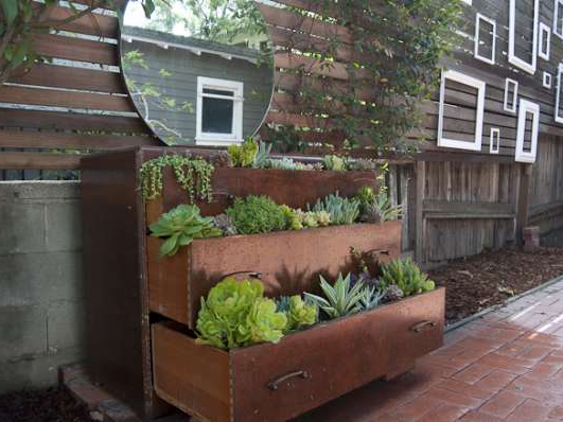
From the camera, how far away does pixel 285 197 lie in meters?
2.59

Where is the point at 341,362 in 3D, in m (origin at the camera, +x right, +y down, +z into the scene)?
(0.29, 0.71, 2.29)

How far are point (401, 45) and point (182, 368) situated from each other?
3779mm

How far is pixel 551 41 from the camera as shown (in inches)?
310

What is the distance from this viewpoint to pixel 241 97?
343 cm

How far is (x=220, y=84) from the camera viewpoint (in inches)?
130

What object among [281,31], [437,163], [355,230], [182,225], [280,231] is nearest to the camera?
[182,225]

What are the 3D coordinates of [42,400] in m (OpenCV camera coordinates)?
(-1.30, 1.03, 2.68)

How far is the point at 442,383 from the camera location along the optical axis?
9.43 ft

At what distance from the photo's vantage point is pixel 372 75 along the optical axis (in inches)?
177

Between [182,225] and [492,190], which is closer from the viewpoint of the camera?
[182,225]

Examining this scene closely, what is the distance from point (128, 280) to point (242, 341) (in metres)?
0.75

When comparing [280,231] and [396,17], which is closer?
[280,231]

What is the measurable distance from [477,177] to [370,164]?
4.15 metres

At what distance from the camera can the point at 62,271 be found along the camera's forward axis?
2783 millimetres

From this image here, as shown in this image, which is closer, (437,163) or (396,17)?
(396,17)

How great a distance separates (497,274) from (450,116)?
6.67 feet

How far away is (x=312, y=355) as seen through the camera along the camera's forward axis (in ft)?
7.04

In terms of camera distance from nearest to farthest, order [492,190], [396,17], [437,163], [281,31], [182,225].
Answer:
1. [182,225]
2. [281,31]
3. [396,17]
4. [437,163]
5. [492,190]

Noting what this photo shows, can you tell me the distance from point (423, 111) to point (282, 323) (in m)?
3.86

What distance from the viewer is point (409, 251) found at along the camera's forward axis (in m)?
5.38

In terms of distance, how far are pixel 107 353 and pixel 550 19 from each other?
8.33m

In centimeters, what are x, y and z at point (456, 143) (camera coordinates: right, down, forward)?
(205, -79, 566)
